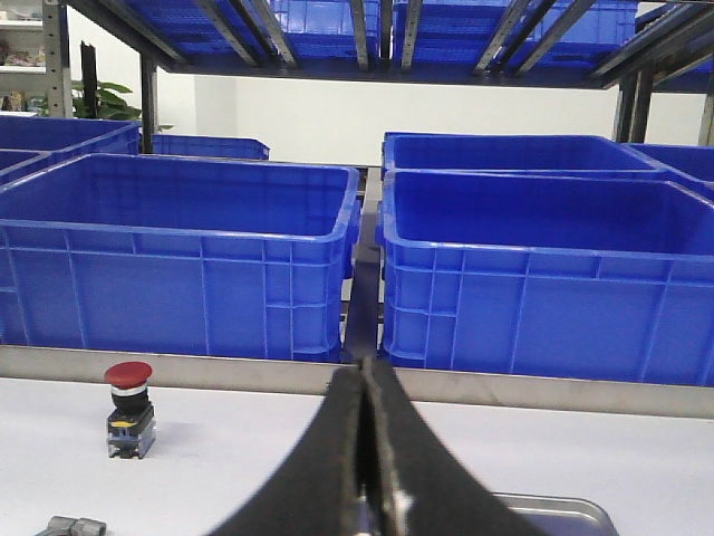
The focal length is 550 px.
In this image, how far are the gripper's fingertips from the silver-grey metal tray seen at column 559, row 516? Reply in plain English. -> The straight-line distance between the gripper tips and the silver-grey metal tray seen at column 559, row 516 is 15.0 in.
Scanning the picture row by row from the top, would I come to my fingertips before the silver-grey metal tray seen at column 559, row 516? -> Yes.
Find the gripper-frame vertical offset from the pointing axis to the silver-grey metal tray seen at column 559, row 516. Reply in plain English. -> The up/down move of the end effector in its own frame that lines it up with the silver-grey metal tray seen at column 559, row 516 is 10.4 in down.
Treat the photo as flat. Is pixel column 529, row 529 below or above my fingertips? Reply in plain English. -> Pixel column 529, row 529 appears below the fingertips in the photo.
